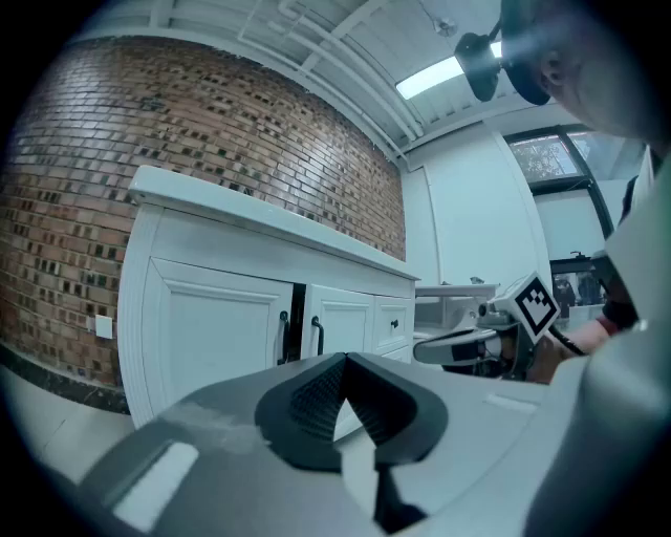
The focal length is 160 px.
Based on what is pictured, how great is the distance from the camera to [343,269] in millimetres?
459

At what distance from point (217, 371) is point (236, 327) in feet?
0.324

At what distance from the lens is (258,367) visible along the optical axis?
0.932 feet

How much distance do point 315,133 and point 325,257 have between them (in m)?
1.159

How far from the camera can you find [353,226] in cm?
116.3

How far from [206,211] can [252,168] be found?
68.3 centimetres

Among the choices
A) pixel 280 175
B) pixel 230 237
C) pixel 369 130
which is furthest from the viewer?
pixel 369 130

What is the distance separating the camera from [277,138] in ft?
2.559

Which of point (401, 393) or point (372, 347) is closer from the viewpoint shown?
point (401, 393)

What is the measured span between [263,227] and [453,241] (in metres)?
1.671

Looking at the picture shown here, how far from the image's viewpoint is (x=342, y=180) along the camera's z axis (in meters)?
1.122

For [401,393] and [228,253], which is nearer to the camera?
[401,393]

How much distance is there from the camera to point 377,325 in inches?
21.64

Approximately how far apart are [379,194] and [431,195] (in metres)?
0.671

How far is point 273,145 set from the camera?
764 mm

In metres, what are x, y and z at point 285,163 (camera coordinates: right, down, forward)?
(-0.317, -0.650, 0.820)

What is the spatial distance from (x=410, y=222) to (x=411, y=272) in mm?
1290

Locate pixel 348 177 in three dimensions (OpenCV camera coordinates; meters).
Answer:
(0.084, -0.755, 1.172)

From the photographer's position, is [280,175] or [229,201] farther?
[280,175]

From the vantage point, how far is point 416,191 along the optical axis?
169.8 cm

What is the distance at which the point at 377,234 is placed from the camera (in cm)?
136.8

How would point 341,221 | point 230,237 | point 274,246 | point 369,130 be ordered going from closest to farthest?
point 230,237 < point 274,246 < point 341,221 < point 369,130

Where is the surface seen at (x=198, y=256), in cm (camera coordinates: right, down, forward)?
(-25.3, -2.6, 23.2)
